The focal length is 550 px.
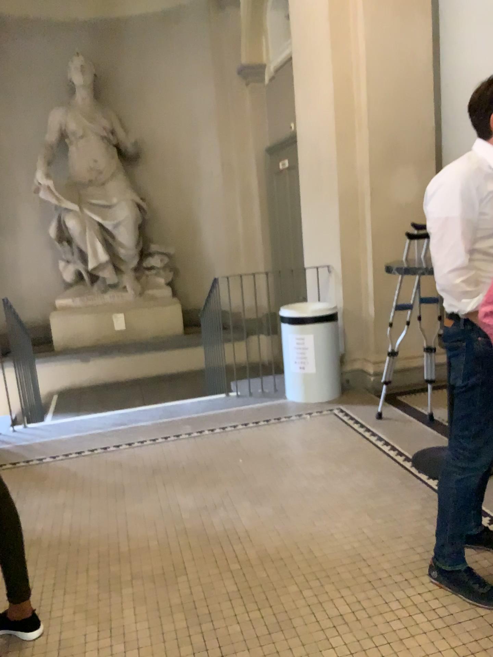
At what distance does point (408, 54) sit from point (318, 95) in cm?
70

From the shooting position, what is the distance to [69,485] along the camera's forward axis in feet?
10.2

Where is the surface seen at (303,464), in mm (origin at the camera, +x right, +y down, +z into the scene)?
(319, 793, 3152)

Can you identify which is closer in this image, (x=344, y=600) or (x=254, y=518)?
(x=344, y=600)

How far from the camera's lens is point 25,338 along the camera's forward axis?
4367 mm

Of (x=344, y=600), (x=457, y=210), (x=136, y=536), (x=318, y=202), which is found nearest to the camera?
(x=457, y=210)

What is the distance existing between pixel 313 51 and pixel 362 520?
348cm

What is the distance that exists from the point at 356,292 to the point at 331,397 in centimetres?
85

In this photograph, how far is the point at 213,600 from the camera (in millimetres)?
2055

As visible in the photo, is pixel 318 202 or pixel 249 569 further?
pixel 318 202

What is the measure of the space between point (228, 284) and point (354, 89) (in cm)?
176

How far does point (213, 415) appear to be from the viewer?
4.03 meters

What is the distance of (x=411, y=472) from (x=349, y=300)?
5.88 feet

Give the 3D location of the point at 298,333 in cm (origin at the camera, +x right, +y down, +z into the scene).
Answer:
(38, 5, 413)

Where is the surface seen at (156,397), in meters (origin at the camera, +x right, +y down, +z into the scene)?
(-0.80, 0.63, 4.85)

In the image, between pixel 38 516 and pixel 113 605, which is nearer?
pixel 113 605

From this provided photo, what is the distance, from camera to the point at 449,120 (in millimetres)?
4219

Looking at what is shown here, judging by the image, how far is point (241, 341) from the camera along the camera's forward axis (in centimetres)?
454

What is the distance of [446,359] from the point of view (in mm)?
1903

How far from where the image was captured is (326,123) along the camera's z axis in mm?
4207

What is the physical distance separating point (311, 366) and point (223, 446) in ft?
3.31

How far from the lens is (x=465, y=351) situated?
1.83 metres

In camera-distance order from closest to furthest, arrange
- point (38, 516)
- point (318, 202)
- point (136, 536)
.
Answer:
point (136, 536), point (38, 516), point (318, 202)
